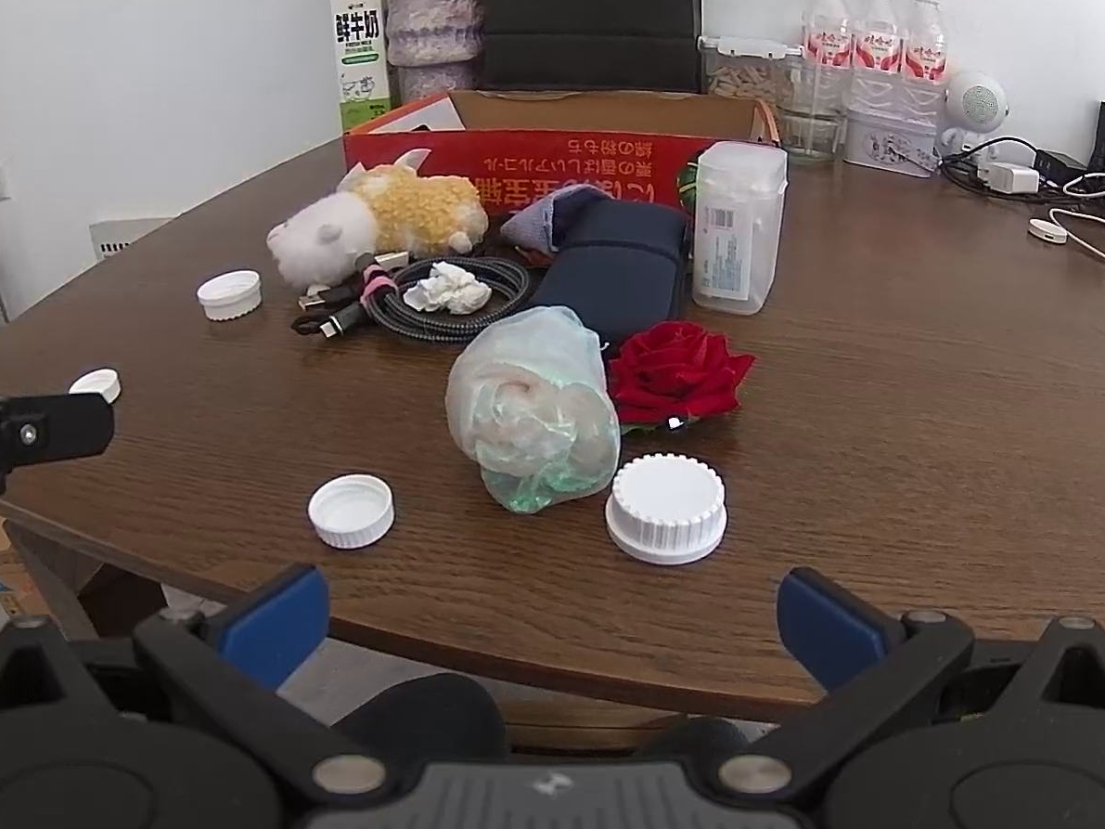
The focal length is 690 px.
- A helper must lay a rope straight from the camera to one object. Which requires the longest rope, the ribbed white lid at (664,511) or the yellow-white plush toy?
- The yellow-white plush toy
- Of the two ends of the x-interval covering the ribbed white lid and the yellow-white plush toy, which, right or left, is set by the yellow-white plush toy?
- Left
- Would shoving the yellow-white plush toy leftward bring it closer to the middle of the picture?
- No
